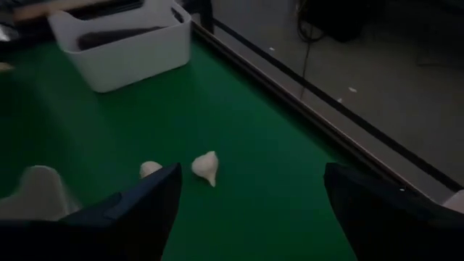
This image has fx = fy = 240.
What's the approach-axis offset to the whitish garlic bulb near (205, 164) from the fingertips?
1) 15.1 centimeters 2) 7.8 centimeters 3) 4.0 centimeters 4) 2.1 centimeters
1) 15.1 centimeters
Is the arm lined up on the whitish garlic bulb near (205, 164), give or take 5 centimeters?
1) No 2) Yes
1) No
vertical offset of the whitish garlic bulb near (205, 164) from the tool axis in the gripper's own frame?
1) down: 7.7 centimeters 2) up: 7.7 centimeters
1) down: 7.7 centimeters
